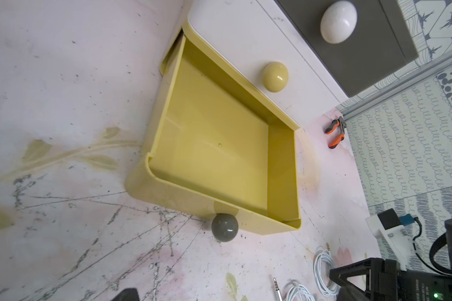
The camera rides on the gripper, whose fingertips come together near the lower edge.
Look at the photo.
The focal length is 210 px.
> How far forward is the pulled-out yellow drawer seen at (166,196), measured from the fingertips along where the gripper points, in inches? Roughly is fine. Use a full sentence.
The forward distance from the fingertips along the gripper's axis to the pulled-out yellow drawer seen at (166,196) is 4 in.
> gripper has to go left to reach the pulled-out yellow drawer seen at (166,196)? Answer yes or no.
yes
